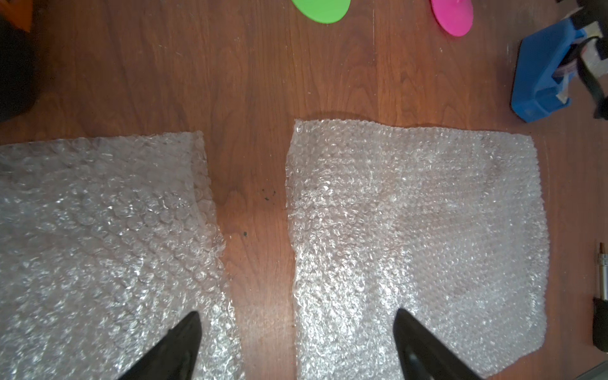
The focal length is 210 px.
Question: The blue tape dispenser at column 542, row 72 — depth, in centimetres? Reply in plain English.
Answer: Its depth is about 28.0 cm.

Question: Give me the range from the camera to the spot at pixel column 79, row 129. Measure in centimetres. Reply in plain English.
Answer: The spot at pixel column 79, row 129 sits about 14.1 cm away.

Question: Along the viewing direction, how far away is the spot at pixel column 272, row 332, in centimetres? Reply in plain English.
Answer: About 18.4 cm from the camera.

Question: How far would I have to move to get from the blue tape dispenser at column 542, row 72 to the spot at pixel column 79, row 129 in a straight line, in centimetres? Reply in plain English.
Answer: My estimate is 49.7 cm.

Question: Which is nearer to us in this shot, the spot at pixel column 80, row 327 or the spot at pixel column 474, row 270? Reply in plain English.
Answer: It looks like the spot at pixel column 80, row 327 is nearer.

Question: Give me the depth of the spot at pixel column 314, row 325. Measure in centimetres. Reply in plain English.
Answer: I'd say 19.7 cm.

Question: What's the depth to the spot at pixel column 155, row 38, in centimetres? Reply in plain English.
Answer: Depth: 15.8 cm.

